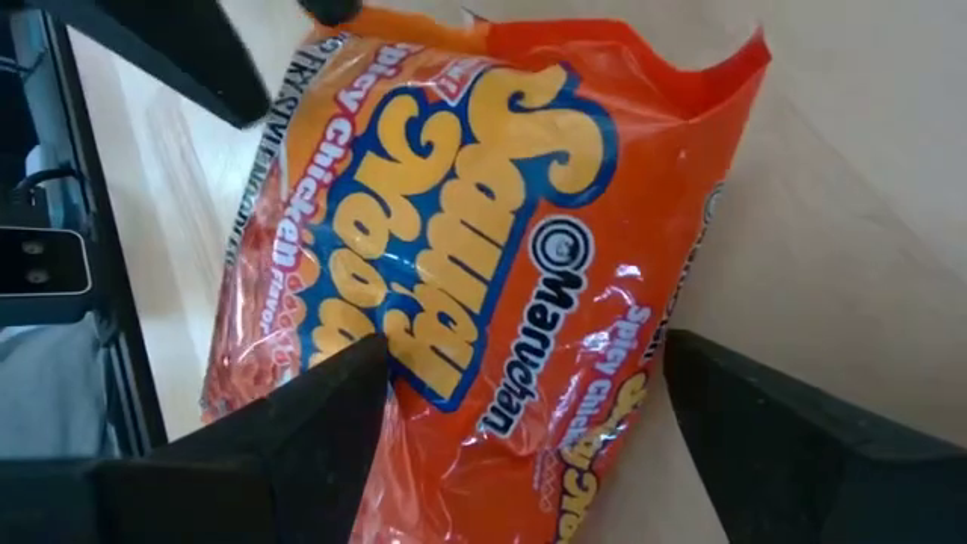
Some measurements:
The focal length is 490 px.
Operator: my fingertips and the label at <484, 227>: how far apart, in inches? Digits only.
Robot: 1.3
